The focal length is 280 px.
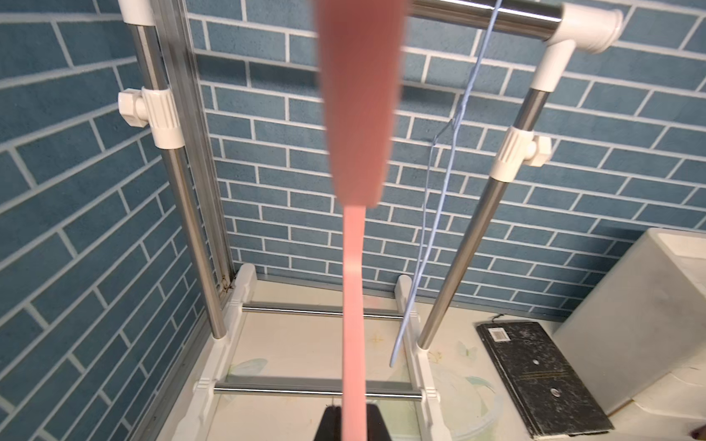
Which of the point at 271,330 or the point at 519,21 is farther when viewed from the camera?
the point at 271,330

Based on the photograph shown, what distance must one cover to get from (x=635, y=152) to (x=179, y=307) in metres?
0.873

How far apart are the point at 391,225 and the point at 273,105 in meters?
0.316

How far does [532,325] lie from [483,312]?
103mm

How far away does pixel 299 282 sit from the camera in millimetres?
682

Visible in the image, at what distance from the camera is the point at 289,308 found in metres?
0.577

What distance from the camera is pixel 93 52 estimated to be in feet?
1.117

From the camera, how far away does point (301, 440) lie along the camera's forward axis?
1.313 ft

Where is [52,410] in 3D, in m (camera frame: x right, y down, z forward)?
(-0.341, 0.201, 0.294)

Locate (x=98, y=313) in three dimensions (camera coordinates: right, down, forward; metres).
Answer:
(-0.330, 0.113, 0.352)

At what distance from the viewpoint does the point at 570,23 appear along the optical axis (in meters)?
0.252

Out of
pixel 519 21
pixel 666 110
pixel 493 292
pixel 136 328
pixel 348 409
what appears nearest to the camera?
pixel 348 409

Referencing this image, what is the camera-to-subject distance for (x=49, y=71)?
11.56 inches

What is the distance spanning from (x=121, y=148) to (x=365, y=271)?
0.502m

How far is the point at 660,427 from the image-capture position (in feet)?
1.488

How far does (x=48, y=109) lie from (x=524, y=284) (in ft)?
2.801

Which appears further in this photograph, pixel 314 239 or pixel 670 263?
pixel 314 239

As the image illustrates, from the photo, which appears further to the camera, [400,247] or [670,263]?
[400,247]

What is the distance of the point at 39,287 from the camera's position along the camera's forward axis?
11.03 inches

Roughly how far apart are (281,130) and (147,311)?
36.6cm

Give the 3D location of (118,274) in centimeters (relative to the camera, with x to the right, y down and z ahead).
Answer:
(-32.5, 7.1, 38.2)

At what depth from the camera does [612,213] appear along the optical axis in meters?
0.566

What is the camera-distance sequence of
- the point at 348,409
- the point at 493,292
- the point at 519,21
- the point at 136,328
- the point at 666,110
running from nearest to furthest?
the point at 348,409
the point at 519,21
the point at 136,328
the point at 666,110
the point at 493,292
